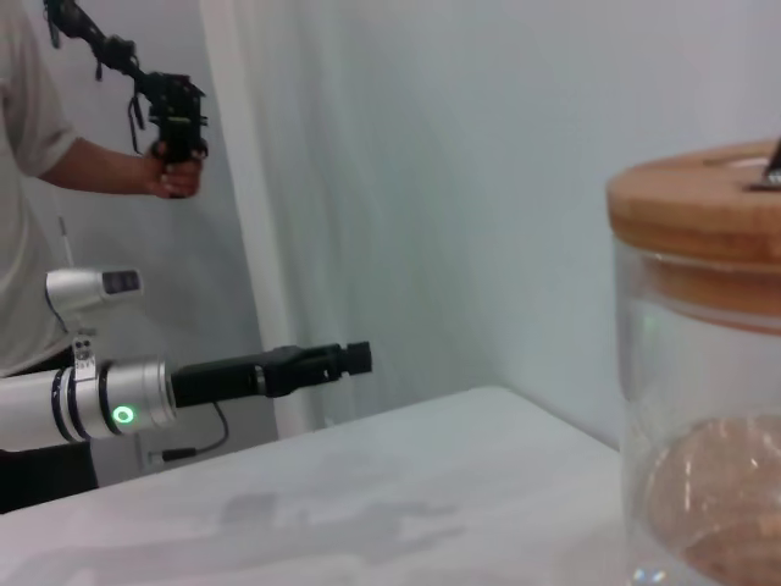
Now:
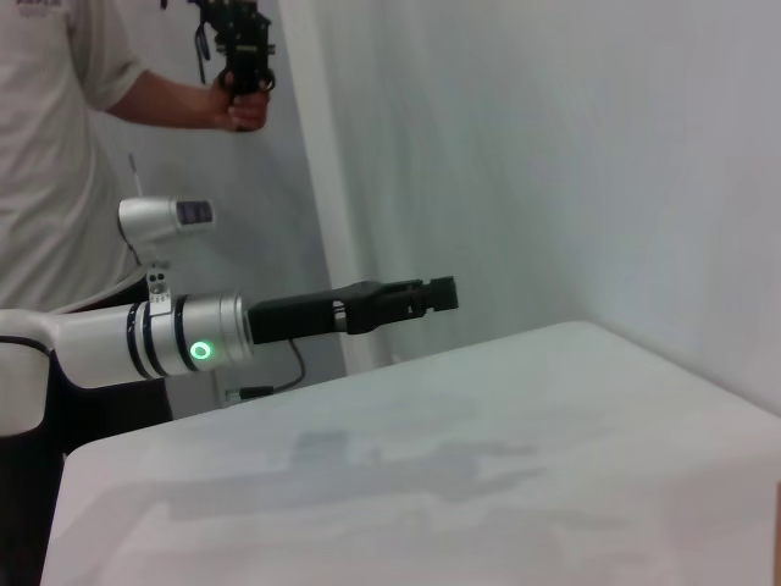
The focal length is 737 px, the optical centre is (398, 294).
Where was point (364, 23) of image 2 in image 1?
[296, 97]
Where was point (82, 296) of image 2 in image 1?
[11, 361]
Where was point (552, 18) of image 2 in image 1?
[465, 103]
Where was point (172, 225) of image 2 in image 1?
[98, 295]
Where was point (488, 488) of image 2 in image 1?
[405, 543]
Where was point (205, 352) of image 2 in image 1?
[128, 416]
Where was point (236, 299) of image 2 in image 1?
[159, 365]
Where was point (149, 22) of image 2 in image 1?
[84, 92]
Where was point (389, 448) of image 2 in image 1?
[312, 507]
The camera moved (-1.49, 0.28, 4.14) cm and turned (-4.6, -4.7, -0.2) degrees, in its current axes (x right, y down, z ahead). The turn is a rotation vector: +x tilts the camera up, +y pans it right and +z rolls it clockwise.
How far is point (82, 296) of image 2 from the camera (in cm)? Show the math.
In image 1: (11, 361)
Lens distortion: small
With the camera's turn undone = (11, 361) rotated by (4.6, 4.7, 0.2) degrees = (86, 299)
Disparity in x = 86 − 82 = 4 px, too small to triangulate
Depth ≈ 110.4 cm
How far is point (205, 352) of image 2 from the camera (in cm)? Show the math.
In image 1: (128, 416)
Lens distortion: small
With the camera's turn undone = (128, 416) rotated by (4.6, 4.7, 0.2) degrees = (197, 353)
Disparity in x = 197 − 205 = -8 px, too small to triangulate
Depth ≈ 50.8 cm
